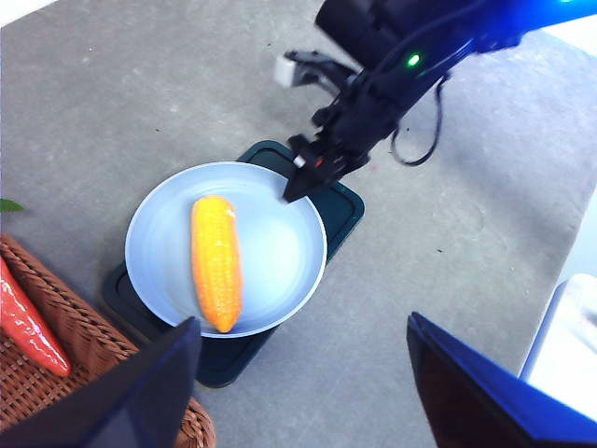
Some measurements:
Input: How far is the light-blue plate at (284, 243) from my fingertips? Reply in plain English.
Output: Distance from the fingertips to the light-blue plate at (284, 243): 35.0 cm.
Input: Would you say the flat black tray at (340, 200) is less than 20 cm from the gripper's fingertips?
Output: No.
Input: Can you tell me how I should move the hand, sideways, vertically and forward or back, to get to the brown wicker basket at (37, 393)? Use a full sentence.
Output: Seen from the gripper's frame, the fingertips reach the brown wicker basket at (37, 393) by moving 22.9 cm to the left, 19.0 cm down and 18.3 cm forward.
Input: How far do I need to slide sideways to line up with the yellow-orange corn at (216, 262)? Use a full sentence.
Output: The sideways correction needed to align the end effector with the yellow-orange corn at (216, 262) is 8.8 cm to the left.
Input: What's the sideways correction so the jaws line up with the red-orange carrot at (23, 322)? Use a full sentence.
Output: With respect to the gripper tips, the lateral displacement of the red-orange carrot at (23, 322) is 23.6 cm to the left.
Input: Given the gripper's current pointing direction, how far ahead of the fingertips is the red-orange carrot at (23, 322)? Use a full sentence.
Output: The gripper's remaining advance to be level with the red-orange carrot at (23, 322) is 19.9 cm.
Input: Ignoring left-right and up-down, how far ahead of the fingers along the approach axis is the yellow-orange corn at (216, 262)? Use a full sentence.
Output: The approach-axis offset between the TCP and the yellow-orange corn at (216, 262) is 27.0 cm.
